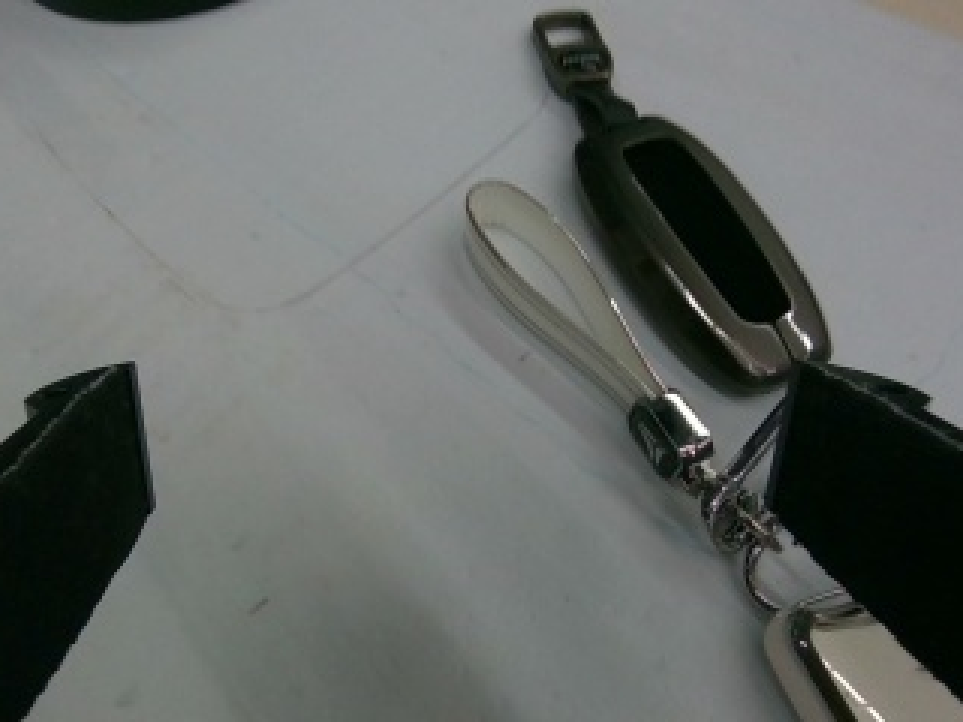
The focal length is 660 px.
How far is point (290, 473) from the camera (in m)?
0.16
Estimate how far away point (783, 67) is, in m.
0.22
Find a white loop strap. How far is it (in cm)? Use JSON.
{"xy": [597, 344], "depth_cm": 15.4}
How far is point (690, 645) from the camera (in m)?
0.13
